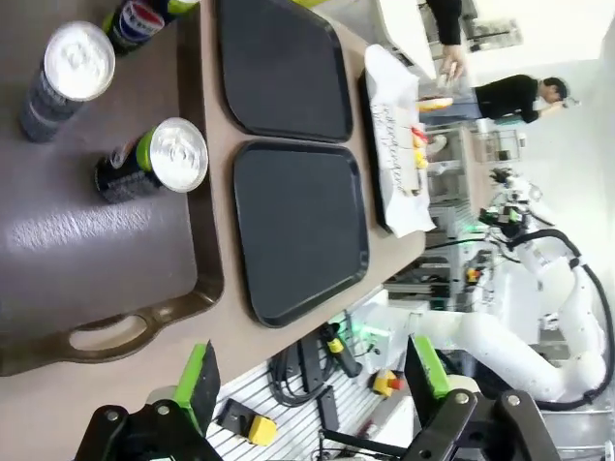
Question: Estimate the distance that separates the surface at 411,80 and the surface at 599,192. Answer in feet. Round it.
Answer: 10 feet

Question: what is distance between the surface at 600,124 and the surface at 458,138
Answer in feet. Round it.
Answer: 6 feet

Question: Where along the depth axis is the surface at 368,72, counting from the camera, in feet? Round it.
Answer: 2 feet

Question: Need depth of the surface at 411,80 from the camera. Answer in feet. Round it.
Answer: 3 feet

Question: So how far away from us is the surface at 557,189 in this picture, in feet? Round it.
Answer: 9 feet

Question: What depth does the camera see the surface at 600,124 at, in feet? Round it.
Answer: 8 feet

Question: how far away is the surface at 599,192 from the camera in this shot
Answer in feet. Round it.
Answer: 8 feet

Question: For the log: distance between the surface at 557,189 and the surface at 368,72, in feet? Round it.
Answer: 10 feet

